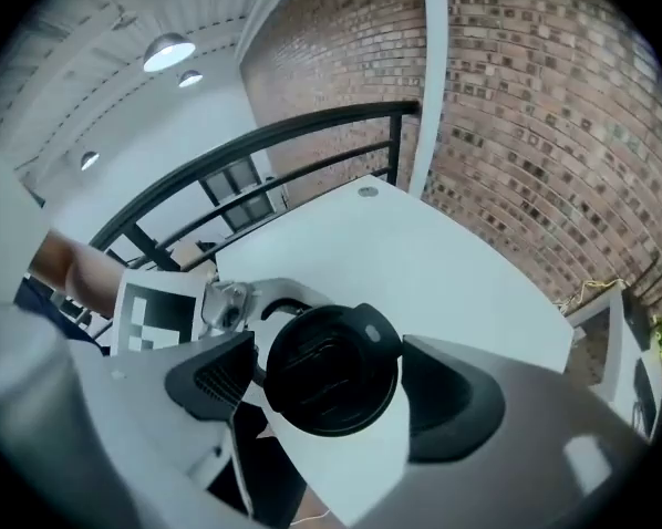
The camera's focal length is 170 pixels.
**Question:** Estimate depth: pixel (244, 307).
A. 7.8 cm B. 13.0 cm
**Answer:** B

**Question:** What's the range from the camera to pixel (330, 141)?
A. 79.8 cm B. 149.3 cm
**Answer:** B

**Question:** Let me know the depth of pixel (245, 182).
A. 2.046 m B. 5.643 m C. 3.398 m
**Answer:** C

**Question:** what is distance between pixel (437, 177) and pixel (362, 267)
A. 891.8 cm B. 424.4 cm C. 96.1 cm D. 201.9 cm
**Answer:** C

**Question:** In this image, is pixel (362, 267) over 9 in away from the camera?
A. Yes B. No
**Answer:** A

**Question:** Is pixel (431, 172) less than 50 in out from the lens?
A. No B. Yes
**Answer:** B

